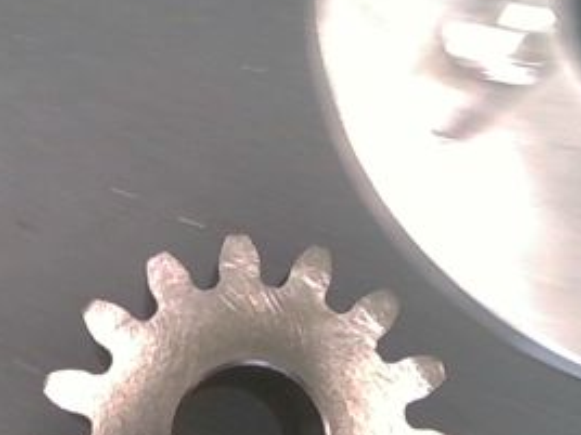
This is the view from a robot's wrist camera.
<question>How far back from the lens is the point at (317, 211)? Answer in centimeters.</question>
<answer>Roughly 14.5 centimeters</answer>
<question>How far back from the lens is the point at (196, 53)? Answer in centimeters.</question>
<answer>Roughly 14.8 centimeters</answer>
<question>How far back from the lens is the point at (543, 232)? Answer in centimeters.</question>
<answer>Roughly 14.8 centimeters</answer>
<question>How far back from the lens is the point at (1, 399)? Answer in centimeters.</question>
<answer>Roughly 12.4 centimeters</answer>
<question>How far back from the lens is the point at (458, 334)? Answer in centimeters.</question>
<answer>Roughly 14.5 centimeters</answer>
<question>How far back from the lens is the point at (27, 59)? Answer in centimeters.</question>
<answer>Roughly 14.0 centimeters</answer>
